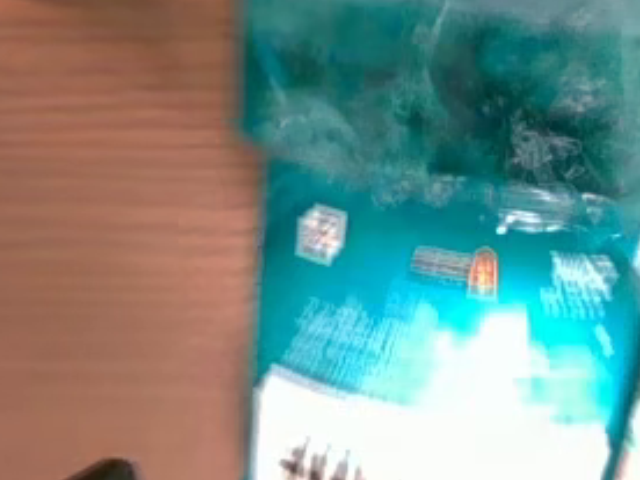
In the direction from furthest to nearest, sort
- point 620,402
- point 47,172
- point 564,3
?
point 47,172 > point 620,402 > point 564,3

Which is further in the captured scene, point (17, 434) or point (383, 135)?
point (17, 434)

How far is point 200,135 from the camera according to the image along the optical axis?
149 millimetres

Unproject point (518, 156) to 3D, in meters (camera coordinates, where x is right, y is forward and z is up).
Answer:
(0.027, 0.100, 0.011)

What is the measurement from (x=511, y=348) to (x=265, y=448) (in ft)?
0.16

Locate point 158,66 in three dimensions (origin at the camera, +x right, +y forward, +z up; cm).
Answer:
(-2.8, 14.6, 3.2)

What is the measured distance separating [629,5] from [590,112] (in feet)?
0.05

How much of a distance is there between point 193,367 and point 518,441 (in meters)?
0.08

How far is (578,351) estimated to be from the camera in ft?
0.36

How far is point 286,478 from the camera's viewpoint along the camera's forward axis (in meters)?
0.13

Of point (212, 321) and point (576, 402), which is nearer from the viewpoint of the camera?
point (576, 402)

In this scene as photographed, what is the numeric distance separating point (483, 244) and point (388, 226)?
0.01 m

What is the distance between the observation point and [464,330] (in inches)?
4.35

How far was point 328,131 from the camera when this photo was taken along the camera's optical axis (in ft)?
0.35

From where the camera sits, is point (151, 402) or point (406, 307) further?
point (151, 402)

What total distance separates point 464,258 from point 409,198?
0.01 meters

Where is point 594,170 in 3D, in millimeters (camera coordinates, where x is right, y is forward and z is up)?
(37, 98, 10)

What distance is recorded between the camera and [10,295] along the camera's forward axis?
0.558ft

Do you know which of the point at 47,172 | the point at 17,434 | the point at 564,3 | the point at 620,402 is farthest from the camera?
the point at 17,434

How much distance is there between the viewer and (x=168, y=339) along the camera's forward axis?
16.5 centimetres

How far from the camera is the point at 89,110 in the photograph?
0.15 m

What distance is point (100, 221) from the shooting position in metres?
0.16

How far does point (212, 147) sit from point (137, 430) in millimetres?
67
